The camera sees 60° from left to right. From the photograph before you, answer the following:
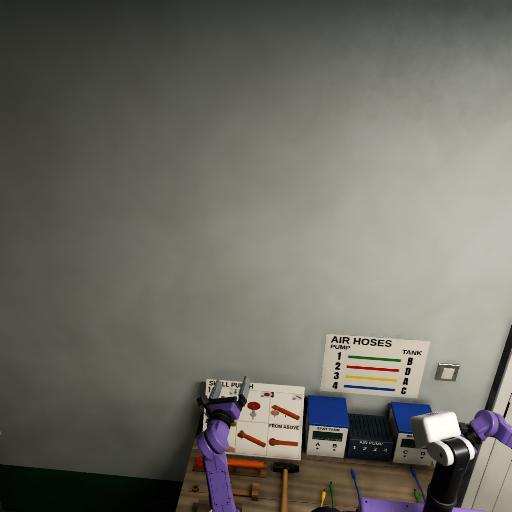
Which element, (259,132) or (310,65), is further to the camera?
(259,132)

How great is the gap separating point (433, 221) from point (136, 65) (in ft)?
3.801

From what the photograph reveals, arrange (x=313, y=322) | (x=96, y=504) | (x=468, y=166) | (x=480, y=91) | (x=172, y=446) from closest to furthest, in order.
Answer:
(x=480, y=91) → (x=468, y=166) → (x=313, y=322) → (x=172, y=446) → (x=96, y=504)

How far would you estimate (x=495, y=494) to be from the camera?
2085 mm

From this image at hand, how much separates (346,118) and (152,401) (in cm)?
150.2

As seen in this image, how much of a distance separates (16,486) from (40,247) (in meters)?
1.491

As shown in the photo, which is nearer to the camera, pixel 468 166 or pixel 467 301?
pixel 468 166

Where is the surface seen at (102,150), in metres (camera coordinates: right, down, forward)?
(-0.551, -0.379, 1.603)

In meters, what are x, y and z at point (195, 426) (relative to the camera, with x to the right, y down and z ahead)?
(-0.288, 0.811, 2.125)

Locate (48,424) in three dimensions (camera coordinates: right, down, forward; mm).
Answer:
(-1023, 830, 2202)

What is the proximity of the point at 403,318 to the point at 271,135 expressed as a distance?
890 millimetres

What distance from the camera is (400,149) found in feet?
4.971

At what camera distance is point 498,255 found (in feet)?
5.390

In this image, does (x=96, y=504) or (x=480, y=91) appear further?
(x=96, y=504)

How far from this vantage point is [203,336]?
1904mm

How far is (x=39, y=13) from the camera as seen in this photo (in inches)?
56.43

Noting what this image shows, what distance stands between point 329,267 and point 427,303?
1.360 feet

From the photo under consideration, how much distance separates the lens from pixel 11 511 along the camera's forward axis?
2.508 metres

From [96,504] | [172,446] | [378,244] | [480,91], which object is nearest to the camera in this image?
[480,91]

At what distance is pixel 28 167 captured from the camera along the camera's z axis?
65.10 inches

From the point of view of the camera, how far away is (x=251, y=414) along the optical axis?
6.210 feet

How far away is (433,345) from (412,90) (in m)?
1.005

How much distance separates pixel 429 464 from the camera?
1859 millimetres
